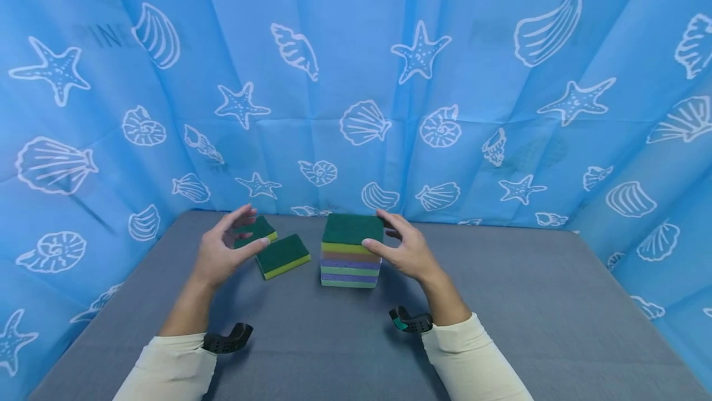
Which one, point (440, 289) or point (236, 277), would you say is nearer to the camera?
point (440, 289)

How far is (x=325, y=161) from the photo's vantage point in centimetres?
57.1

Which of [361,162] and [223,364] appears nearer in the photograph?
[223,364]

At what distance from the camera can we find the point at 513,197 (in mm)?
585

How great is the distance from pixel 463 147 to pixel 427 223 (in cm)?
24.7

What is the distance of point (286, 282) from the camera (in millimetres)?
537

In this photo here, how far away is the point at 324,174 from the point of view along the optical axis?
1.936ft

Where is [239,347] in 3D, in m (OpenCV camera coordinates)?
(-0.158, 0.233, 0.373)

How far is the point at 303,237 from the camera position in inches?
23.66

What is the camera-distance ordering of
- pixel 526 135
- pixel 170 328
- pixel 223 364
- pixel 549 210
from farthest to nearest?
pixel 549 210 → pixel 526 135 → pixel 223 364 → pixel 170 328

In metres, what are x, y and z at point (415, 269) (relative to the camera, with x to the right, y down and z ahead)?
(0.093, 0.113, 0.384)

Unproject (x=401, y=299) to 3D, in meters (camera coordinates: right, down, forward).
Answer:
(0.096, 0.215, 0.511)

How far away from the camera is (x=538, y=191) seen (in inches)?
22.80

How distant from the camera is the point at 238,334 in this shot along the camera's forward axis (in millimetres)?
383

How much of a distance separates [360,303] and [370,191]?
0.870 feet

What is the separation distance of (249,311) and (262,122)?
395mm

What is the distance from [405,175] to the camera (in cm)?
57.8

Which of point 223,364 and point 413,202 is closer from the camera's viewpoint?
point 223,364

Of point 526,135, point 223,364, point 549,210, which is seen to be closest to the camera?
point 223,364

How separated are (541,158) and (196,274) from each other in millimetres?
645

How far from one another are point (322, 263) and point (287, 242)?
136 mm

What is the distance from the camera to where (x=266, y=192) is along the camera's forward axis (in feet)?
2.103

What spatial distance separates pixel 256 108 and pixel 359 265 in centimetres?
36.8
